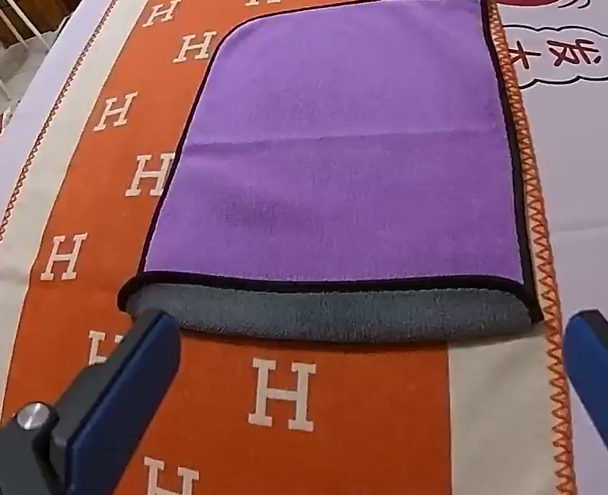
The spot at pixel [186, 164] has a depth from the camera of 41.7 centimetres.
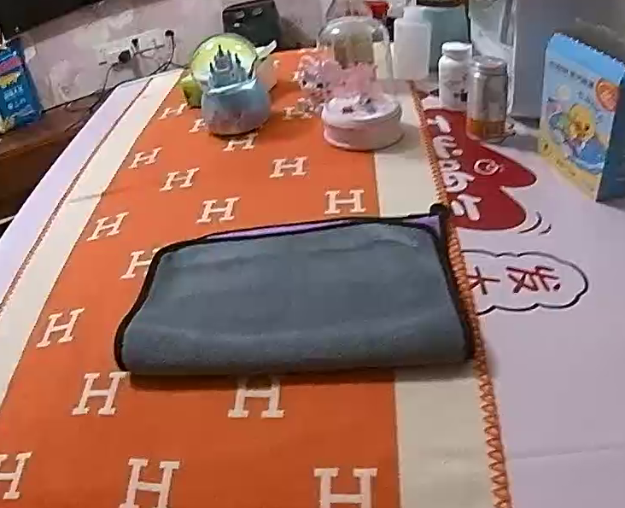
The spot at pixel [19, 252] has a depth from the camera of 64.4 centimetres.
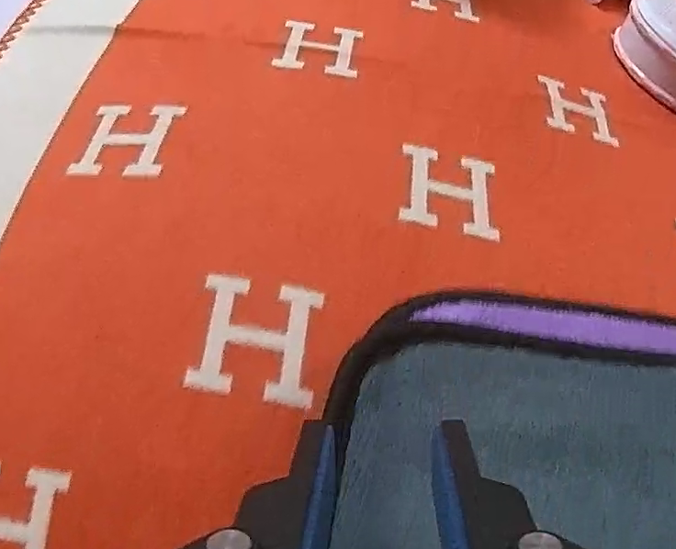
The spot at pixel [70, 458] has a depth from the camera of 17.0 centimetres.
